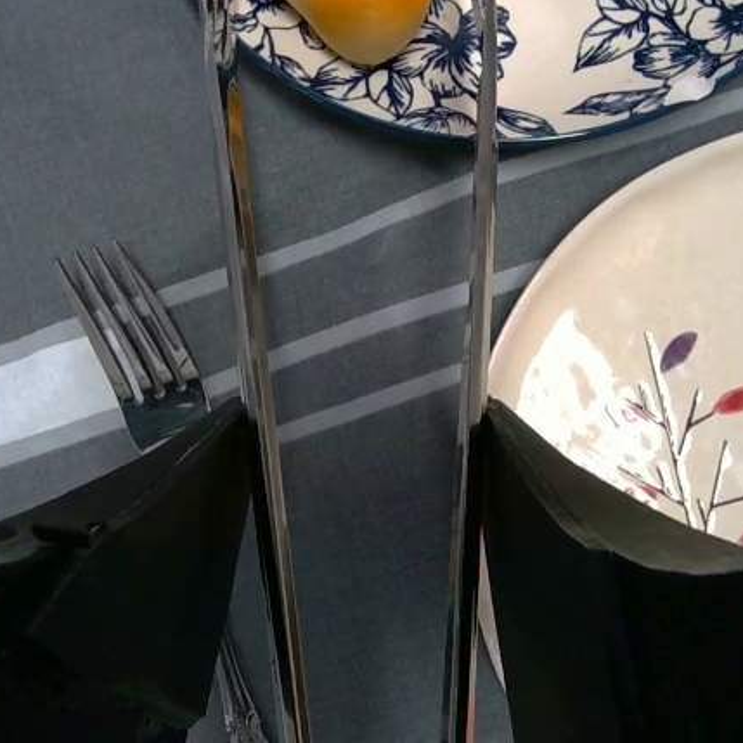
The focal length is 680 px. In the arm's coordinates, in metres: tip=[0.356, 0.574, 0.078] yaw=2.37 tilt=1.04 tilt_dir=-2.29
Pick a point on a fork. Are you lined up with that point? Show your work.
Fork: pixel (153, 374)
Where the gripper would land if lowered vertically: (383, 419)
Gap right in the image ~ -0.069 m
Gap up in the image ~ 0.012 m
Image right, in the arm's axes = (cos(yaw), sin(yaw)) = (cos(2.37), sin(2.37)) = (-0.717, 0.697)
Image up, in the arm's axes = (-sin(yaw), cos(yaw)) = (-0.697, -0.717)
Move = gap right * image right + gap up * image up = -0.069 * (-0.717, 0.697) + 0.012 * (-0.697, -0.717) = (0.041, -0.057) m
New position = tip + move = (0.356, 0.574) + (0.041, -0.057) = (0.397, 0.517) m
Distance to move = sqrt(0.041**2 + (-0.057)**2) = 0.070 m
Lined up (within 0.02 m)? 0.070 >= 0.02, so no
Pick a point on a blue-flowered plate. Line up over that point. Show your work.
Blue-flowered plate: pixel (633, 11)
Where the gripper would land if lowered vertically: (383, 419)
Gap right in the image ~ 0.072 m
Gap up in the image ~ 0.118 m
Image right, in the arm's axes = (cos(yaw), sin(yaw)) = (cos(2.37), sin(2.37)) = (-0.717, 0.697)
Image up, in the arm's axes = (-sin(yaw), cos(yaw)) = (-0.697, -0.717)
Move = gap right * image right + gap up * image up = 0.072 * (-0.717, 0.697) + 0.118 * (-0.697, -0.717) = (-0.134, -0.034) m
New position = tip + move = (0.356, 0.574) + (-0.134, -0.034) = (0.222, 0.540) m
Distance to move = sqrt((-0.134)**2 + (-0.034)**2) = 0.138 m
Lined up before moving (within 0.02 m)? 0.138 >= 0.02, so no
